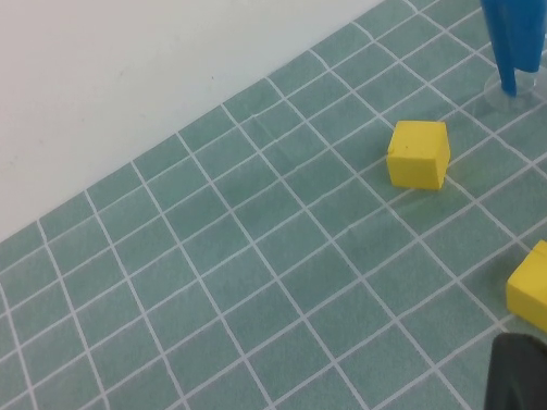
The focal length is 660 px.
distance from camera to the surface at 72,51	21.1 in
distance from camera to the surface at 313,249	19.3 in
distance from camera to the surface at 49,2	19.9 in
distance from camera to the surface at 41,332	20.7 in
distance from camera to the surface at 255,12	23.4 in
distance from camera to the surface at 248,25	23.6 in
